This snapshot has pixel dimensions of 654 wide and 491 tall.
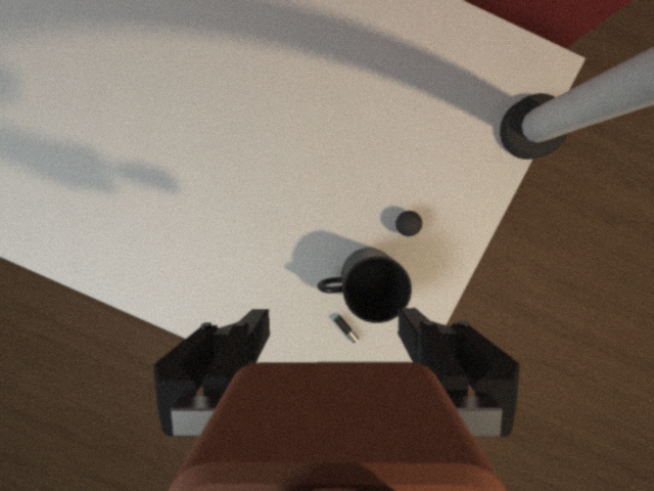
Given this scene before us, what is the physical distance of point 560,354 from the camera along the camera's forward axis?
4.690ft

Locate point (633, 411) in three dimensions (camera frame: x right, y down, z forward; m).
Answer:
(1.596, 0.866, 1.451)

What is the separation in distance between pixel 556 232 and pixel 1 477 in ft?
10.91

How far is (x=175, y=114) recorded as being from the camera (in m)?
0.43

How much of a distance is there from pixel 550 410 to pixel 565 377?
194 millimetres

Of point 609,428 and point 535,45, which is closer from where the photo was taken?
point 535,45

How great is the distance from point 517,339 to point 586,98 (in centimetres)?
147.6

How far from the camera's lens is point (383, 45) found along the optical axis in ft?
1.36

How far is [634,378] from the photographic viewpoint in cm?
143.2

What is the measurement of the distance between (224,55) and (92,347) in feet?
5.78

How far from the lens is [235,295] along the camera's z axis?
46.4 cm

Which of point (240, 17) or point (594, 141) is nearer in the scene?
point (240, 17)

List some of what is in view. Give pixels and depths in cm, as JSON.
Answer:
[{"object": "mug", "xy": [371, 285], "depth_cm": 45.1}, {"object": "battery", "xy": [346, 328], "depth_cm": 45.0}, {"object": "ball", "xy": [409, 223], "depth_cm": 40.4}]

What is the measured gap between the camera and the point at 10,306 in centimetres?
149.2

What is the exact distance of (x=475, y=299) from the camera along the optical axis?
141.2 centimetres

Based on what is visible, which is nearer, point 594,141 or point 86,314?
point 594,141

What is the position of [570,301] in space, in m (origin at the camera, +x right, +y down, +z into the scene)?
(1.225, 0.280, 1.398)

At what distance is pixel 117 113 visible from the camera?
1.437ft
